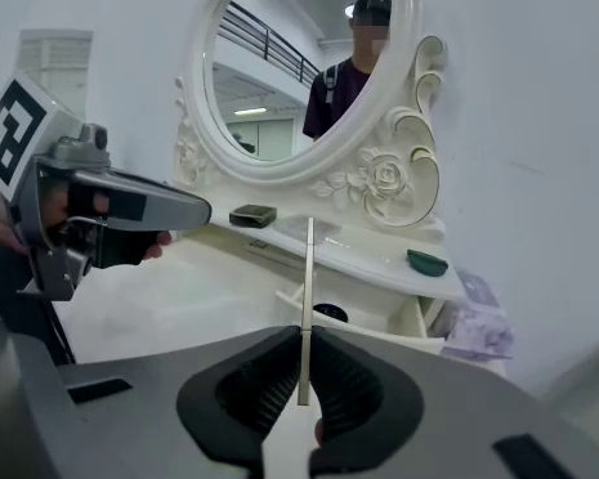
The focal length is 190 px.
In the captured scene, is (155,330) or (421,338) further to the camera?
(155,330)

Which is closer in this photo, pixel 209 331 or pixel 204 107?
pixel 209 331

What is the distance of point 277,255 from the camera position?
392mm

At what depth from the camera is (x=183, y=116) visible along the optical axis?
44.0 cm

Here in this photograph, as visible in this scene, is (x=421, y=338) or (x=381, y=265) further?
(x=381, y=265)

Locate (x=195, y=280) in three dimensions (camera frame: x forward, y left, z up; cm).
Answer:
(32.7, 18.8, -7.4)

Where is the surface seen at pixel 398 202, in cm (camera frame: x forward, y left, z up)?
(29.1, -16.1, 5.9)

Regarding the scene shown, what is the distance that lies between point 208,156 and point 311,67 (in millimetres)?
5603

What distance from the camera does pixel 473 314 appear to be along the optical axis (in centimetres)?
18.3

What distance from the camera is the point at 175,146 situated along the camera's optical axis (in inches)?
19.31

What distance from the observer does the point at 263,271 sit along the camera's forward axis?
1.202ft

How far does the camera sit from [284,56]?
11.289 feet

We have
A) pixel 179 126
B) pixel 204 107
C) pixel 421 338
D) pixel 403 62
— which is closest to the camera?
pixel 421 338

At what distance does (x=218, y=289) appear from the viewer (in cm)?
31.3

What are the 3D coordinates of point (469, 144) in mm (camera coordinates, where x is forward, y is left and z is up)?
(228, -269, 149)

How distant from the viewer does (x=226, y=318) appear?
0.257m

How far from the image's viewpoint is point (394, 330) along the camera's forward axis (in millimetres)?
240

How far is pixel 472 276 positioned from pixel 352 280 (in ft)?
0.696

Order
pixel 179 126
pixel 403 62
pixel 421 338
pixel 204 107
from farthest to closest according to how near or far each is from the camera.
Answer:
pixel 179 126
pixel 204 107
pixel 403 62
pixel 421 338

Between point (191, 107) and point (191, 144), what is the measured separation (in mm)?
99

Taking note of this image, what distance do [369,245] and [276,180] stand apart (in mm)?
216

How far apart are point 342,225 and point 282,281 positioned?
142 millimetres

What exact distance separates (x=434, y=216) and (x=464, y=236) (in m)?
0.078
